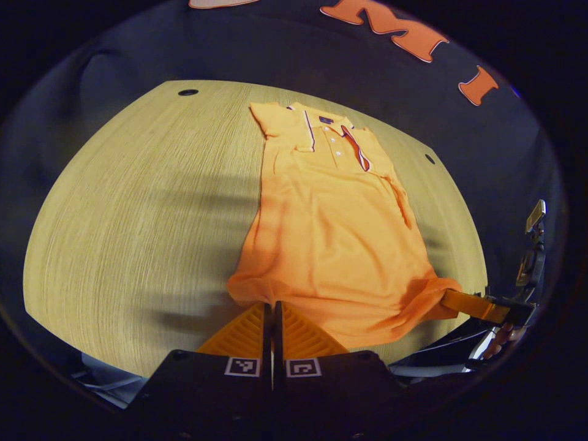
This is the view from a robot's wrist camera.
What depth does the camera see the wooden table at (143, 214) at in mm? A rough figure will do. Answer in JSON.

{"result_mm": 192}

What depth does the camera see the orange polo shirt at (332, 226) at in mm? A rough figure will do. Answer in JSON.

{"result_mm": 267}

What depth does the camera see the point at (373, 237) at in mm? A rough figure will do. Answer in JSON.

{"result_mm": 279}

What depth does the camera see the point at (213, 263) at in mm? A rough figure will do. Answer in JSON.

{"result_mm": 195}

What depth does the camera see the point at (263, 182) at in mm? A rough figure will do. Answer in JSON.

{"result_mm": 275}

